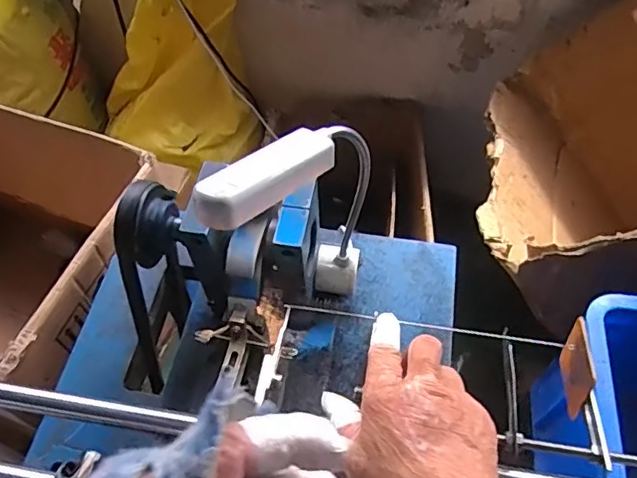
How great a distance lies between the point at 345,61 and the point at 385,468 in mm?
935

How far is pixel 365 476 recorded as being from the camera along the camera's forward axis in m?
0.283

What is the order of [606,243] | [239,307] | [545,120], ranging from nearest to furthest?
[239,307]
[606,243]
[545,120]

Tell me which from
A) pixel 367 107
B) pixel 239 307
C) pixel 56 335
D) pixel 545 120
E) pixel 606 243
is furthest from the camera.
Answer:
pixel 367 107

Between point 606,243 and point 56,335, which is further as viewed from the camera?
point 606,243

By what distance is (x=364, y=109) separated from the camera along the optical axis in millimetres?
1135

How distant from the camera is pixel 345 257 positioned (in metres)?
0.444

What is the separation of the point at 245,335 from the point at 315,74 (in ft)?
2.706

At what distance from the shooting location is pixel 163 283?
52.5 centimetres

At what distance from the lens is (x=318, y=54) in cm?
109.0

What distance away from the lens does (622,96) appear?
971 millimetres

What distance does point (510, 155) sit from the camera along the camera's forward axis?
0.887 meters

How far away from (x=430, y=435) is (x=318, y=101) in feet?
3.093

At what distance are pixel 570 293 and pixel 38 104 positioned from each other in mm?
1005

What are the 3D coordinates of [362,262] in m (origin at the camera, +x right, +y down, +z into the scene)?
(0.042, 0.022, 0.523)

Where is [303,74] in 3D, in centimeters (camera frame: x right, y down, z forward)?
(-3.0, -33.3, 112.0)

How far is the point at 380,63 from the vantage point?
42.18 inches

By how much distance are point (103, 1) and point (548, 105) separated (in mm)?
850

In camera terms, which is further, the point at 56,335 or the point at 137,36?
the point at 137,36

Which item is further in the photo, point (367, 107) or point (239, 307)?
point (367, 107)

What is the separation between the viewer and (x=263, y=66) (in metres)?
1.122

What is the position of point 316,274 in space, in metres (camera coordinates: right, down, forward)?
(-0.002, 0.029, 0.458)

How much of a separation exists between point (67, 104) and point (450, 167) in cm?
83.0
